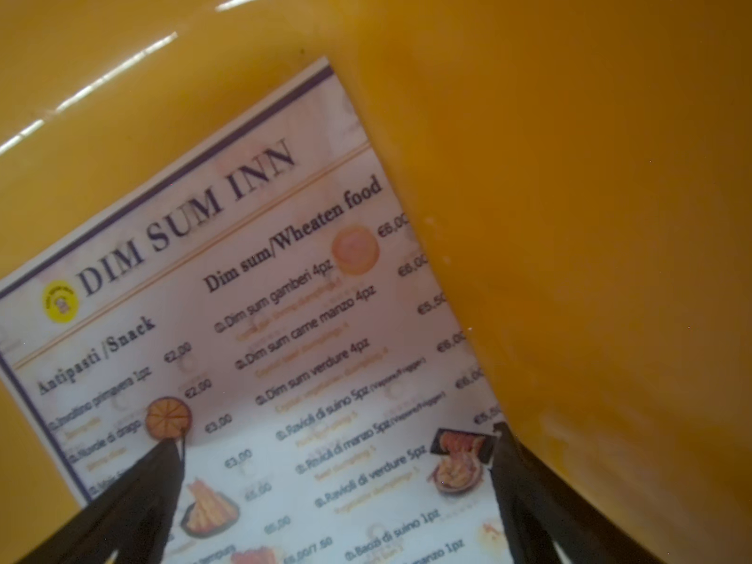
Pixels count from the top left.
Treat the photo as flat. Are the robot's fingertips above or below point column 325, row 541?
Above.
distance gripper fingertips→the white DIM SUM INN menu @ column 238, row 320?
0.049m.
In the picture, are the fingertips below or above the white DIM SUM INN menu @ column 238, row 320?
Below.
